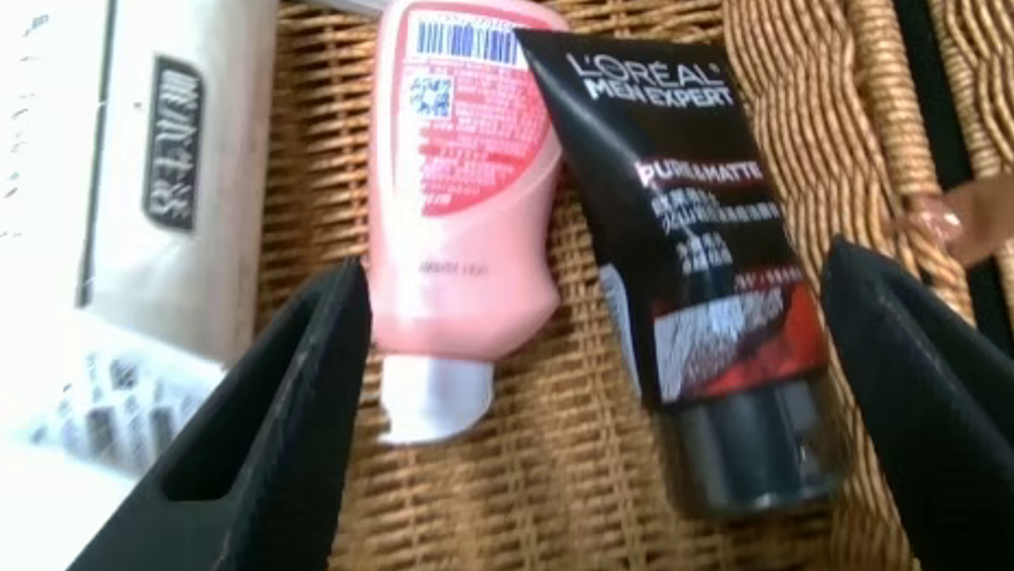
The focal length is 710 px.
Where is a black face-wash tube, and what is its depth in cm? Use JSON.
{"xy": [709, 295], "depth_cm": 16.6}
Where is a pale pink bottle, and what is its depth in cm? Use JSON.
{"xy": [467, 149], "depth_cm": 17.8}
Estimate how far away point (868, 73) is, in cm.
16.2
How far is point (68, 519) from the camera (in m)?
0.111
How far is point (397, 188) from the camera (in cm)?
17.7
